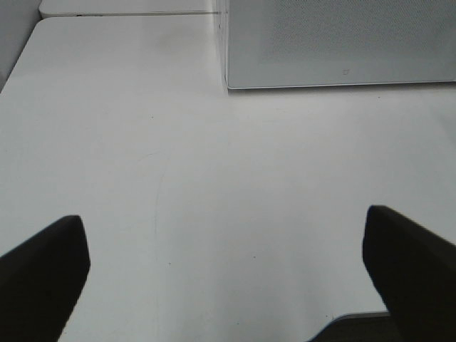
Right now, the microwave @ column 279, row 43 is 41.8 centimetres from the gripper tips.
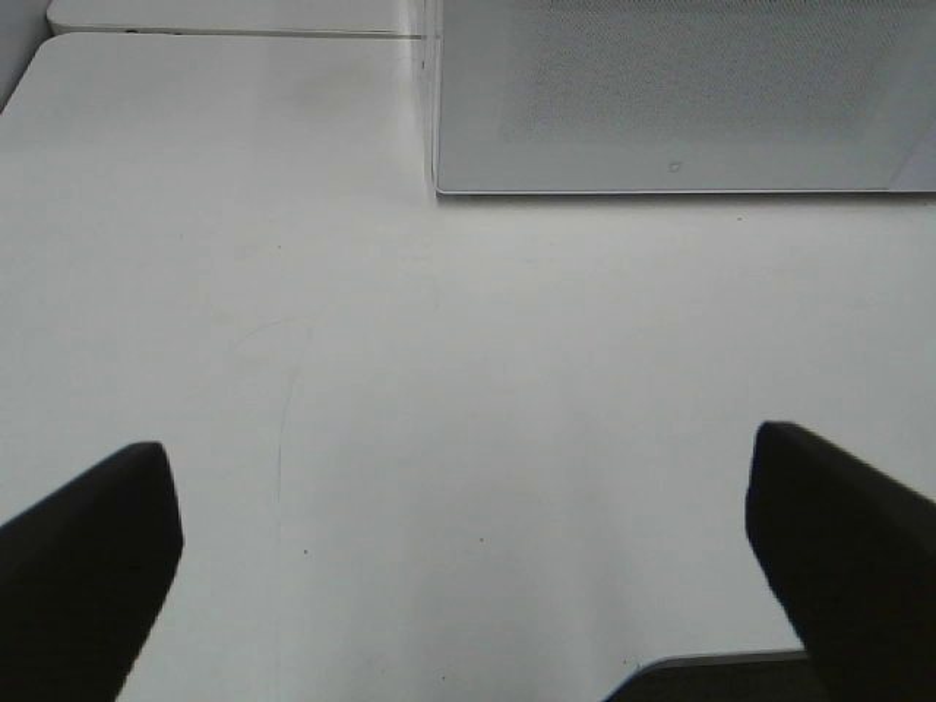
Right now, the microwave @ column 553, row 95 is 42.1 centimetres from the gripper tips.
